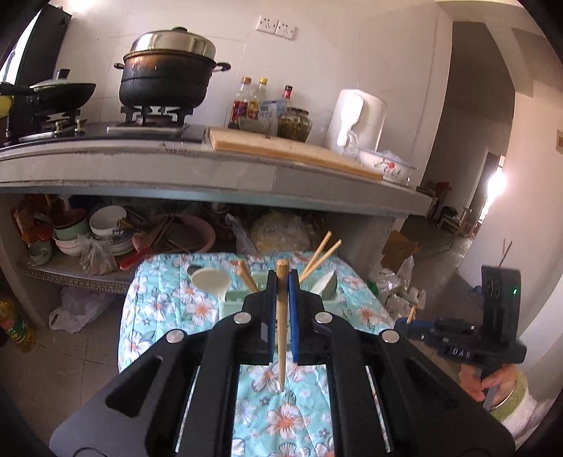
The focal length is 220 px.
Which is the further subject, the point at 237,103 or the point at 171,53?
the point at 237,103

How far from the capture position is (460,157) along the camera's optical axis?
333.8cm

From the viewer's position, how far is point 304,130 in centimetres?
74.3

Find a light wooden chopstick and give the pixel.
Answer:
[280, 316]

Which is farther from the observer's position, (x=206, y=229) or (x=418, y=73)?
(x=418, y=73)

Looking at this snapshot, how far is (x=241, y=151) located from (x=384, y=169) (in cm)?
43.5

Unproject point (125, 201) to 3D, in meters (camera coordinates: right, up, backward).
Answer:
(-0.602, 0.084, -0.666)

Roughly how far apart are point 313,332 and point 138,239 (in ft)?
2.15

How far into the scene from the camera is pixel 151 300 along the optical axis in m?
0.36

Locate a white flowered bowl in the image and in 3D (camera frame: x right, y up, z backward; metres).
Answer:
(385, 165), at (0.308, 0.173, -0.580)

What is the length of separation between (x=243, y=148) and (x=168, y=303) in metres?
0.34

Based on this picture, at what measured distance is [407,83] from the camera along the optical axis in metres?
0.99

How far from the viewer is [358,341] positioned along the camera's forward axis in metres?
0.07

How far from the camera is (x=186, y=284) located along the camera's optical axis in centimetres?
42.4

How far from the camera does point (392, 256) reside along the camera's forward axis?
1.15 metres

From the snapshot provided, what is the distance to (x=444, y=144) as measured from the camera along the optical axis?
143.08 inches

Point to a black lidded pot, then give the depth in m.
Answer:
(167, 76), 0.375 m

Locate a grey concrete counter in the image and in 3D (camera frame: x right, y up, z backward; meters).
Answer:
[211,169], at (-0.131, 0.100, -0.374)

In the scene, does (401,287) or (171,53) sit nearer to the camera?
(171,53)

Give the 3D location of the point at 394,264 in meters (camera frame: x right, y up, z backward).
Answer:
(0.699, -0.255, -1.214)

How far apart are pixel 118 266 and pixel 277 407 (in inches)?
24.37
